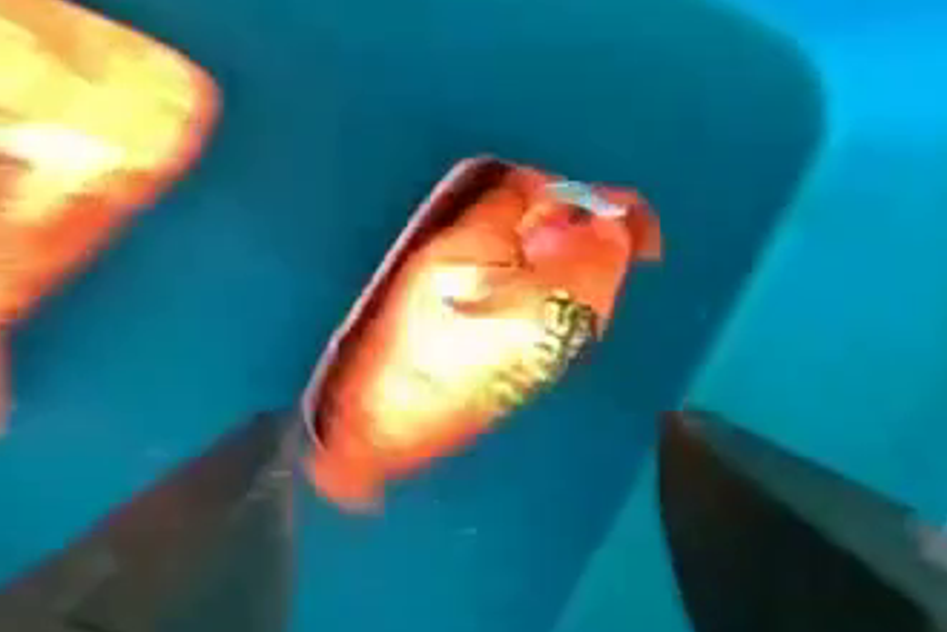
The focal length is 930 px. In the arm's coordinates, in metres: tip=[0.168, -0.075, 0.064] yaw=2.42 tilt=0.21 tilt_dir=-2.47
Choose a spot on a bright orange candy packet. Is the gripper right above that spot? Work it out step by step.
Bright orange candy packet: at (483, 311)
Going straight down, the gripper lands at: (454, 346)
Offset right in the image ≈ 0.005 m
Offset up in the image ≈ 0.006 m
Image right, in the arm's axes = (cos(yaw), sin(yaw)) = (cos(2.42), sin(2.42)) = (-0.751, 0.661)
Image up, in the arm's axes = (-sin(yaw), cos(yaw)) = (-0.661, -0.751)
Move = offset right × image right + offset up × image up = 0.005 × (-0.751, 0.661) + 0.006 × (-0.661, -0.751) = (-0.008, -0.001) m
New position = tip + move = (0.168, -0.075) + (-0.008, -0.001) = (0.160, -0.076) m
Distance to move = √((-0.008)² + (-0.001)²) = 0.008 m
Lined up (within 0.02 m)? 0.008 < 0.02, so yes
